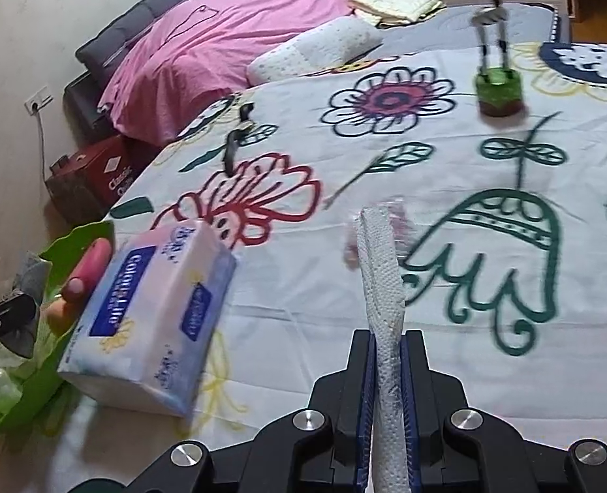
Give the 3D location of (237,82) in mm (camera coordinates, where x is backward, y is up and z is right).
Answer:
(-1492, 638, -282)

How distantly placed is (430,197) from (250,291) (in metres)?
0.140

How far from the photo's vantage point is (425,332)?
19.9 cm

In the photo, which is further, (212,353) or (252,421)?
(212,353)

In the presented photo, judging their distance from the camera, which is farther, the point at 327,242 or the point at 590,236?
the point at 327,242

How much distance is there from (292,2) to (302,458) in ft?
7.322

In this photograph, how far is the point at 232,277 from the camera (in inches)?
11.38

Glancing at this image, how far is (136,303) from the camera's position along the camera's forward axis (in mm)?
228

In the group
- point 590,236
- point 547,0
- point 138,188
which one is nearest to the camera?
point 590,236

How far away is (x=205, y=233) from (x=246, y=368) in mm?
95

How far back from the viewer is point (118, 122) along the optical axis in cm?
177.1

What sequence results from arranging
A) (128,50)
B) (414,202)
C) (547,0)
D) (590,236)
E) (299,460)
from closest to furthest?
(299,460) → (590,236) → (414,202) → (128,50) → (547,0)

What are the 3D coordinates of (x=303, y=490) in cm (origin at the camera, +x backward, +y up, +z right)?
(-6.8, -4.7, -0.2)

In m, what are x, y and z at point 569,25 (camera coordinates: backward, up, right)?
(-1.692, 1.314, 1.469)

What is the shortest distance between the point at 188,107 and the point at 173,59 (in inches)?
8.90

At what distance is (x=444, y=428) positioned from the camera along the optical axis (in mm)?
72

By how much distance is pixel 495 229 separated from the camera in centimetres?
22.6

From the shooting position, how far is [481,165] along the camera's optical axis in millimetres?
270

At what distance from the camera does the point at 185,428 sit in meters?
0.213

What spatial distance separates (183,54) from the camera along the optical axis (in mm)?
1437

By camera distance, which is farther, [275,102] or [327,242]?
[275,102]

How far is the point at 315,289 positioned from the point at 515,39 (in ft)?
5.574

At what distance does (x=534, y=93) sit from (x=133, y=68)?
2061 millimetres
